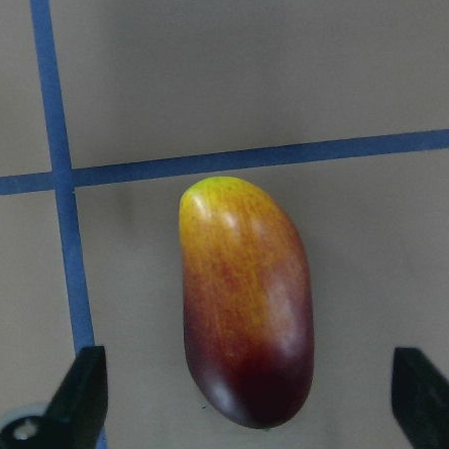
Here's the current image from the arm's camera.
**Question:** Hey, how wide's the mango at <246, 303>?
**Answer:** Close to 6 cm.

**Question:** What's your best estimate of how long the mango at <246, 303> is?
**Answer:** About 11 cm.

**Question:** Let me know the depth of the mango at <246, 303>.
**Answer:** Estimated at 20 cm.

